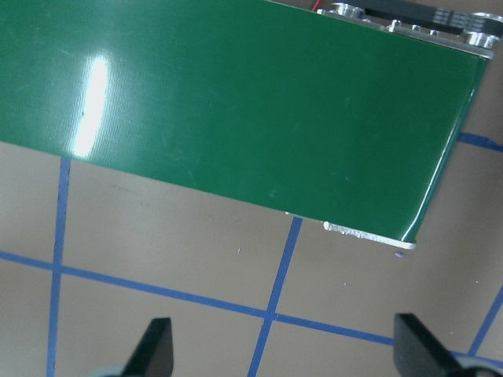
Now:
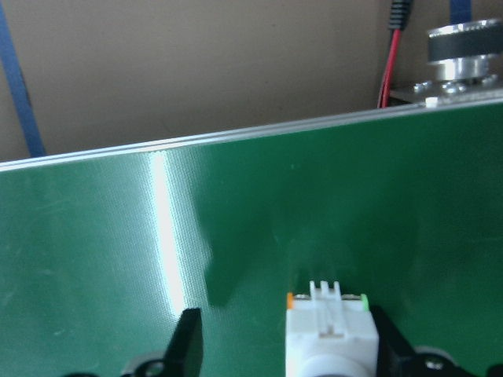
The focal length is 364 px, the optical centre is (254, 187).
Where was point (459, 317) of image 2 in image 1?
[295, 136]
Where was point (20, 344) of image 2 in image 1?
[35, 71]
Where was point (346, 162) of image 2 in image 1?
[268, 27]
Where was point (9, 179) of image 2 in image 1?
out of view
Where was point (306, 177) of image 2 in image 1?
[246, 27]
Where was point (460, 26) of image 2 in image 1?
out of view
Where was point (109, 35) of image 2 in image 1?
out of view
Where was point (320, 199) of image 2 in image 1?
[249, 42]
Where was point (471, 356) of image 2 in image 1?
[295, 160]
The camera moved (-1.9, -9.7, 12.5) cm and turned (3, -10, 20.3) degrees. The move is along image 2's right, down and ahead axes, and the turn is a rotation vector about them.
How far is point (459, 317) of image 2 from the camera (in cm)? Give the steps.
In image 1: (295, 136)
Lens distortion: small
Corrected for the turn = (295, 136) rotated by (-3, 10, -20.3) degrees = (342, 131)
Disparity in y = 131 − 317 = -186 px
Pixels from centre = 131 − 187 = -56 px
Depth = (focal length × move down − pixels from centre × move ahead) ÷ disparity = (364 × (-9.7) − (-56) × 12.5) ÷ (-186) = (-3530.8 − (-700)) ÷ (-186) = -2830.8 ÷ (-186) = 15.2 cm
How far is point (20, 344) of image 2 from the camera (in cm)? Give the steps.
In image 1: (35, 71)
Lens distortion: small
Corrected for the turn = (35, 71) rotated by (-3, 10, -20.3) degrees = (95, 165)
Disparity in y = 165 − 344 = -179 px
Pixels from centre = 165 − 187 = -22 px
Depth = (focal length × move down − pixels from centre × move ahead) ÷ disparity = (364 × (-9.7) − (-22) × 12.5) ÷ (-179) = (-3530.8 − (-275)) ÷ (-179) = -3255.8 ÷ (-179) = 18.2 cm
